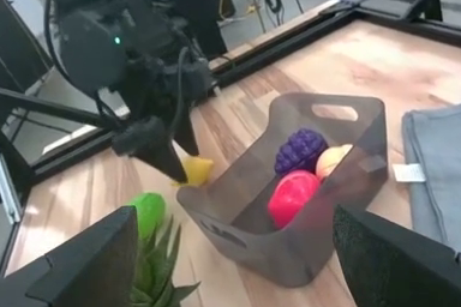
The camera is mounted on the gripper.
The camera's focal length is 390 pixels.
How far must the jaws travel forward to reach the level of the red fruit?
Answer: 23.4 centimetres
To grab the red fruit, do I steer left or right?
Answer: Right
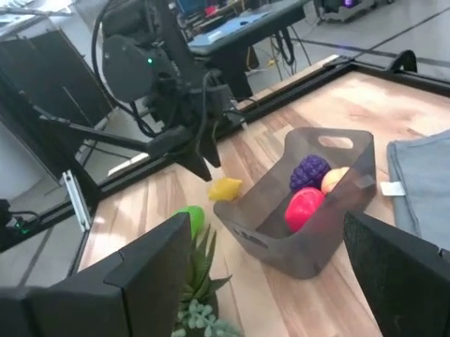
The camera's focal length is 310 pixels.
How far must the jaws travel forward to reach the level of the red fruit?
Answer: 23.5 centimetres
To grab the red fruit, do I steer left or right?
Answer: Right
